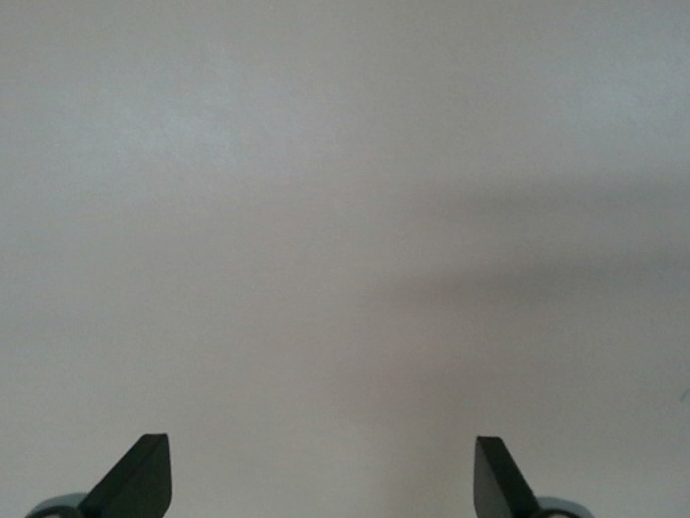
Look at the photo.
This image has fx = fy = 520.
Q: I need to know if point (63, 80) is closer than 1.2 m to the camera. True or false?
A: true
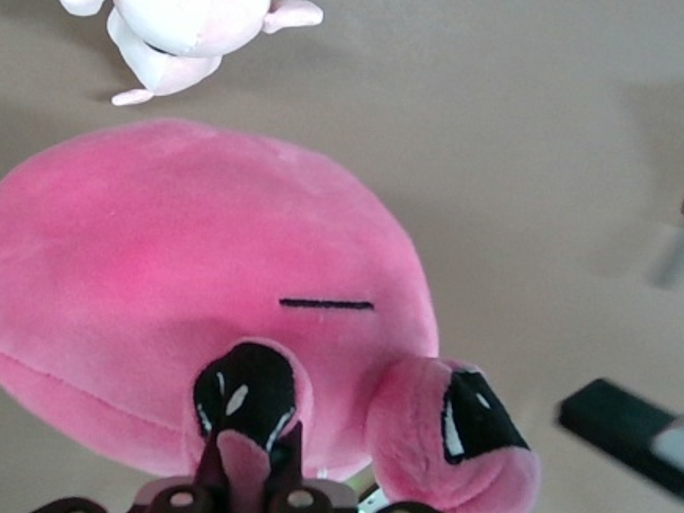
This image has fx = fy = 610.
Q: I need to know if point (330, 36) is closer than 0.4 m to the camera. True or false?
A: false
